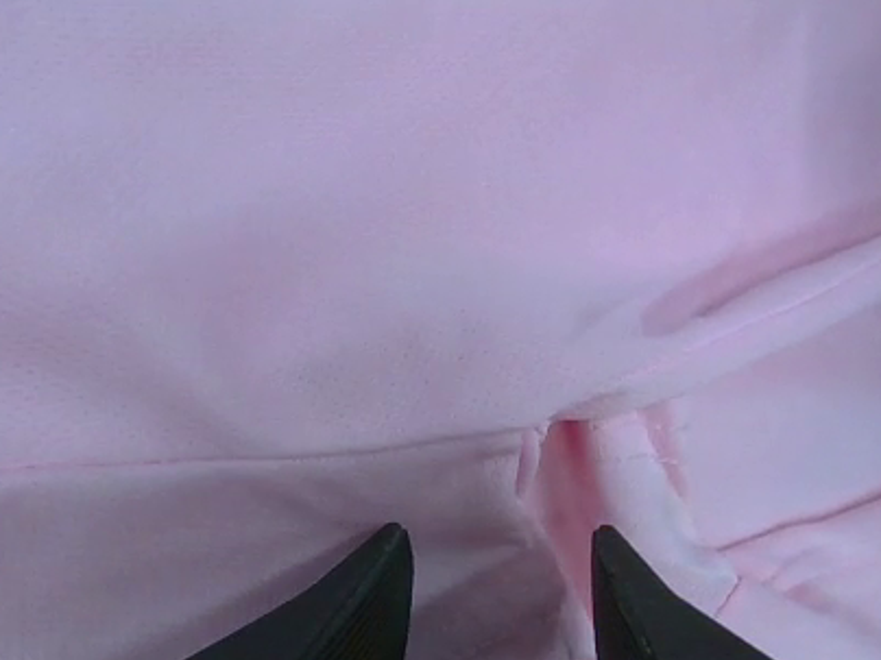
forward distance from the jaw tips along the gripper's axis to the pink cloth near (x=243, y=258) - 0.03 meters
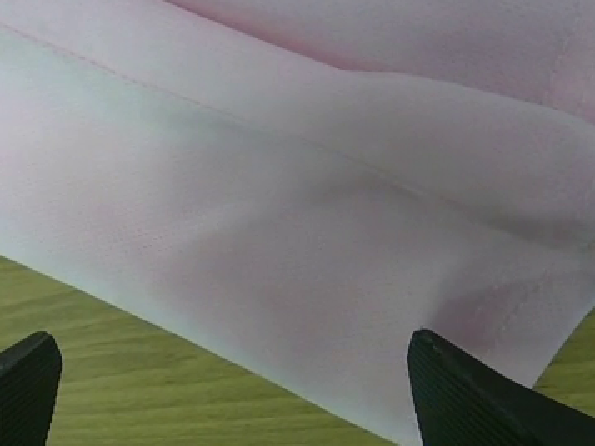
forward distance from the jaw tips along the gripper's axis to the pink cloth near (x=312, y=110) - 0.04 meters
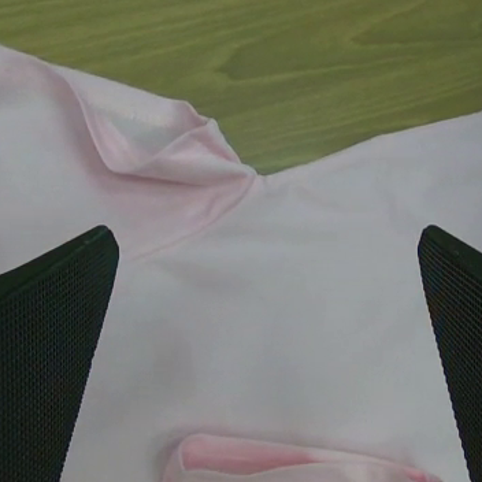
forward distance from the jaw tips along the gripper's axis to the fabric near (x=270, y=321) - 0.05 meters
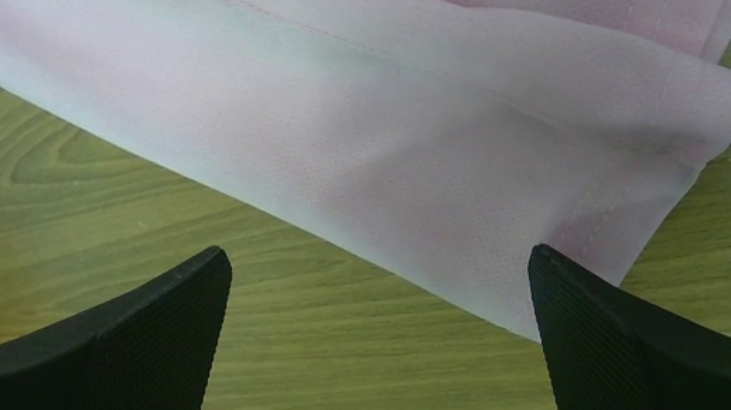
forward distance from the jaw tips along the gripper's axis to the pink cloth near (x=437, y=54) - 0.04 meters
